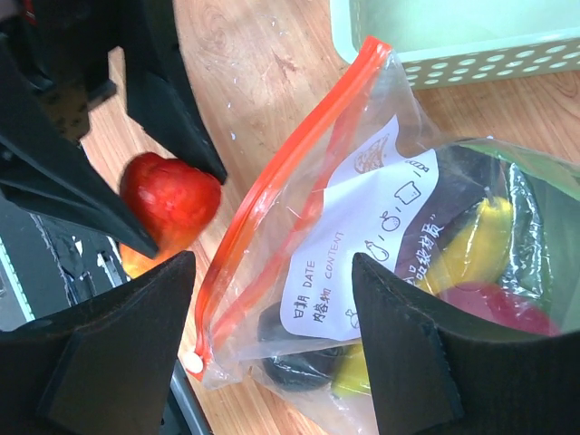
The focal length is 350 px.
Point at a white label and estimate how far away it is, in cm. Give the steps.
Location: (377, 189)
Edge pixels: (306, 335), (397, 153)
Size in pixels = √((397 − 306)² + (335 − 153)²) = 203 px
True size ≈ 10.3 cm
Distance = focal length × true size ÷ size in pixels = 350 × 10.3 ÷ 203 = 17.8 cm
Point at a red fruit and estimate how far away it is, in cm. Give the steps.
Location: (486, 301)
Edge pixels: (452, 287), (558, 328)
Size in pixels = √((558 − 452)² + (328 − 287)²) = 114 px
True size ≈ 5.1 cm
Distance = focal length × true size ÷ size in pixels = 350 × 5.1 ÷ 114 = 15.7 cm
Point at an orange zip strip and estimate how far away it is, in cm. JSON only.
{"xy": [343, 104], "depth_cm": 16.5}
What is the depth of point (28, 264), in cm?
34.8
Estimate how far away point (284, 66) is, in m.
0.28
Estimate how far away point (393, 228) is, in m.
0.17
